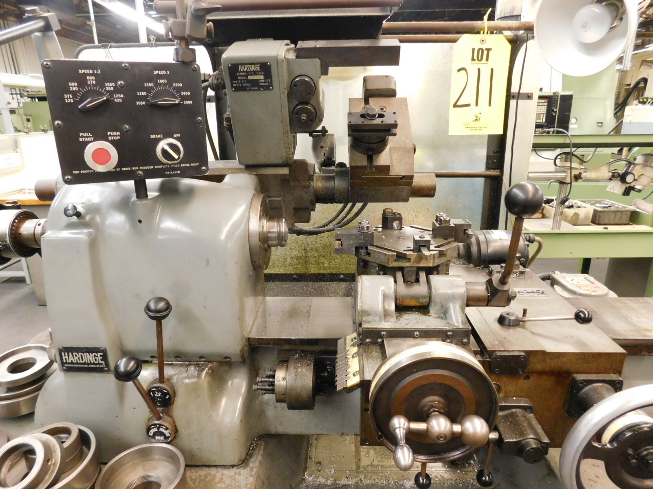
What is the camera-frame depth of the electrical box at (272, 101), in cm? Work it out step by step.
Edges: (272, 39), (272, 165)
Actual span across the view ≈ 27.8 cm
Span in the image = 165 - 39 = 126 px
Focal length ≈ 430 px
Distance = focal length * actual span / span in the image = 430 * 27.8 / 126 = 94.9 cm
